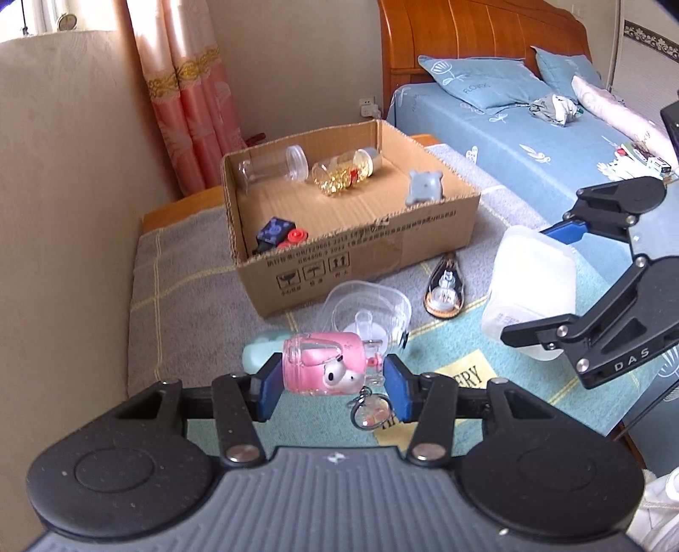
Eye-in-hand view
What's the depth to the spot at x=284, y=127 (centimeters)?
The z-distance from the camera to the spot at x=284, y=127 is 136.2 cm.
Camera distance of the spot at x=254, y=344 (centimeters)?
In camera coordinates, the spot at x=254, y=344 has a depth of 27.2 cm.
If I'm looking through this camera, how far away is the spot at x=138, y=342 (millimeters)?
From the viewpoint of this photo, the spot at x=138, y=342 is 303 mm away.
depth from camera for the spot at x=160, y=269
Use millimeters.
In this image, the depth of the spot at x=160, y=269 is roughly 370 mm.
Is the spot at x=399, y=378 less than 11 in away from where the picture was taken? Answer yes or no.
Yes
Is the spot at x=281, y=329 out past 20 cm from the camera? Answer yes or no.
Yes
